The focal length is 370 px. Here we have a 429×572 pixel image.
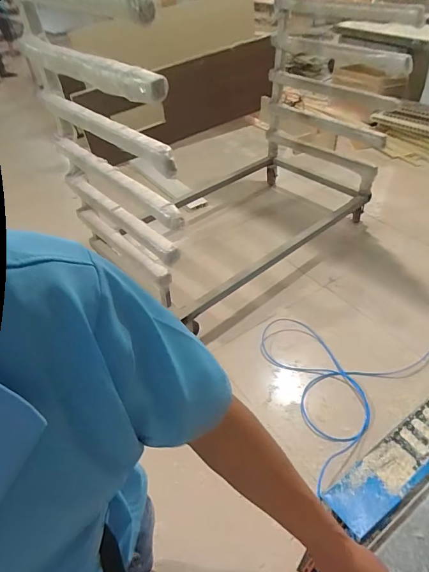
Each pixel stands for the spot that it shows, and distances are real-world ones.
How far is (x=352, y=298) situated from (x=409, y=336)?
0.361m

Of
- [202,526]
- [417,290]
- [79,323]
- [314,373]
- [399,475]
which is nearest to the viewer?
[79,323]

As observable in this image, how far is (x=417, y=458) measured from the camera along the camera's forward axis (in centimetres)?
127.2

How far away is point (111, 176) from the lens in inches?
60.23

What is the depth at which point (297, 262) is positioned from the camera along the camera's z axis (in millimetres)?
2335

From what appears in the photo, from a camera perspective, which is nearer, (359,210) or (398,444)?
(398,444)

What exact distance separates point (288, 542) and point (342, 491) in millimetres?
289

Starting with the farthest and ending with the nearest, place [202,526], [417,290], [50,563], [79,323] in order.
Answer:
[417,290]
[202,526]
[50,563]
[79,323]

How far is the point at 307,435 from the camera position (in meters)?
1.537

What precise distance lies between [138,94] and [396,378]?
62.81 inches

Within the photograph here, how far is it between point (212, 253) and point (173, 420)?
2.161 m

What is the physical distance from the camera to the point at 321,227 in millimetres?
2259

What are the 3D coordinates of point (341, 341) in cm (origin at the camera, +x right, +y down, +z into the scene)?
(67.2, 29.3, 197.1)

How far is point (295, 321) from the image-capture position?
2002 millimetres

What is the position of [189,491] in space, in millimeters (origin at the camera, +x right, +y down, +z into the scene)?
(-98, 804, 1450)

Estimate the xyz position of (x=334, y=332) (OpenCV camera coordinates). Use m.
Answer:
(0.654, 0.252, 2.020)

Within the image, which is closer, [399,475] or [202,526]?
[399,475]

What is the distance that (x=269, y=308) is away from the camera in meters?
2.100

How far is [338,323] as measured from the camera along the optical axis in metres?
2.045

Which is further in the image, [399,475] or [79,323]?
[399,475]

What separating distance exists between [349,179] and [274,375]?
5.235 ft

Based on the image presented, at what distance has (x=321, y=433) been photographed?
1544mm

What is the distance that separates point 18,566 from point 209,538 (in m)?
1.284
